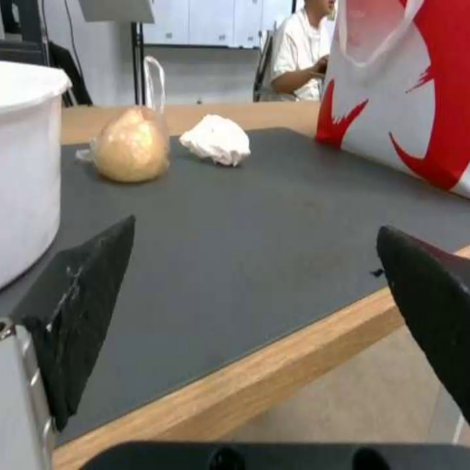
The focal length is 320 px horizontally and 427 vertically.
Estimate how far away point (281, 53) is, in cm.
203.8
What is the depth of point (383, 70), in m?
0.421
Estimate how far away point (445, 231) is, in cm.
33.7
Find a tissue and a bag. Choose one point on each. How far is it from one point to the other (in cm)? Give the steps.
Tissue: at (218, 139), depth: about 42.8 cm
Bag: at (433, 90), depth: about 38.0 cm
Gap across the image: about 26.4 cm
Depth gap = 42.8 - 38.0 = 4.8 cm
Total distance = sqrt(gap across the image^2 + depth gap^2) = sqrt(26.4^2 + 4.8^2) = 26.8 cm
